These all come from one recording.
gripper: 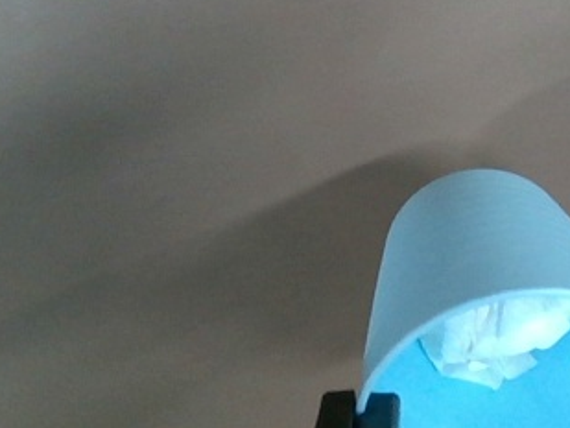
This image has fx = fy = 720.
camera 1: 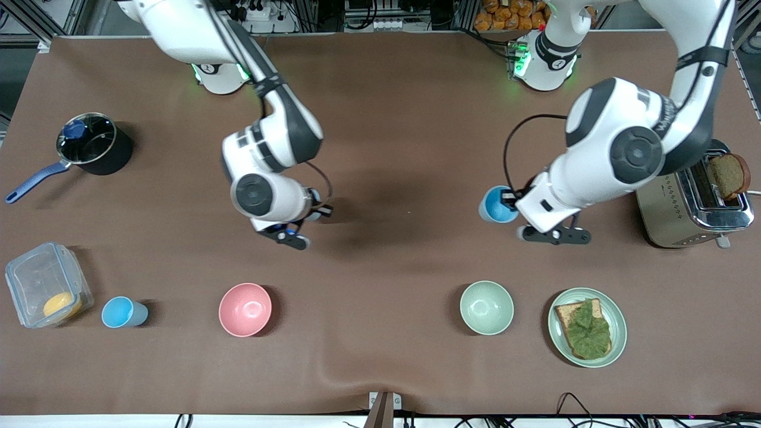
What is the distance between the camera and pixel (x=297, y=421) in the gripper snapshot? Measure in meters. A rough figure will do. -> about 0.33 m
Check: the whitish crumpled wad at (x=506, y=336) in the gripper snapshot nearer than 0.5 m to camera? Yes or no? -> yes
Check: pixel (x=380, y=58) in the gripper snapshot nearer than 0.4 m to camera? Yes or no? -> yes
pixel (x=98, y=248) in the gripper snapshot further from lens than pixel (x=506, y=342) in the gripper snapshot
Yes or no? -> yes
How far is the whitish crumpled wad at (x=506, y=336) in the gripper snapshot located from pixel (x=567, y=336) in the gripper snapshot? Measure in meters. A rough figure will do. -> about 0.02 m
